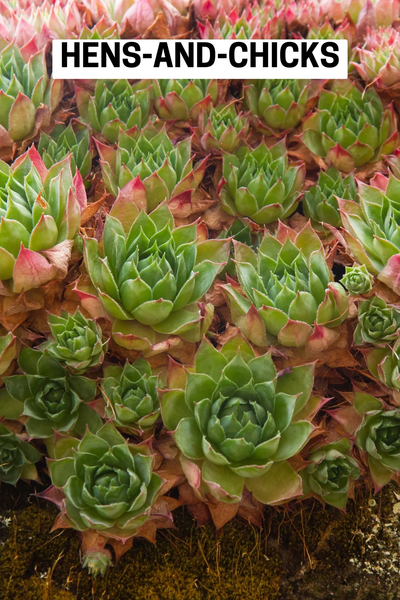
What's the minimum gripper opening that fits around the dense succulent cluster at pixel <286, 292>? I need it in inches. 3.1 inches
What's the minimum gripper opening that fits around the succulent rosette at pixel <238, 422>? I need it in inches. 3.8 inches
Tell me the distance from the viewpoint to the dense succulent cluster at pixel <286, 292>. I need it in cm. 44.4 centimeters
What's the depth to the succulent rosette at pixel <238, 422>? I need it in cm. 40.8 centimeters
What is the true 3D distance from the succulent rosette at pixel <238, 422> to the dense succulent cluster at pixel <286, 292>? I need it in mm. 83 millimeters
